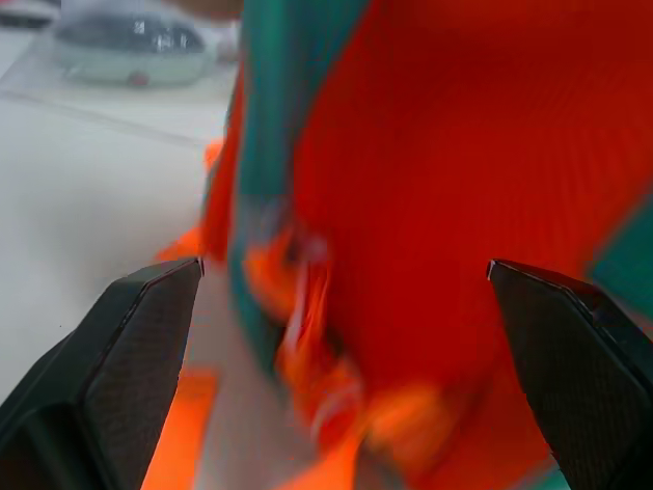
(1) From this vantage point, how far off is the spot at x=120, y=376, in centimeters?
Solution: 6.1 cm
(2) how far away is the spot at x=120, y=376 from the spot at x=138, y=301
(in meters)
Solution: 0.013 m
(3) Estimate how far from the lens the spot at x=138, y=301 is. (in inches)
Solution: 2.7 in
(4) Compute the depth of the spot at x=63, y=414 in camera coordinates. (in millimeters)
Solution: 53 mm
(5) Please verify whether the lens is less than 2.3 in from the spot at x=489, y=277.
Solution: no
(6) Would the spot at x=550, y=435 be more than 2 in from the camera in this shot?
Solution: yes
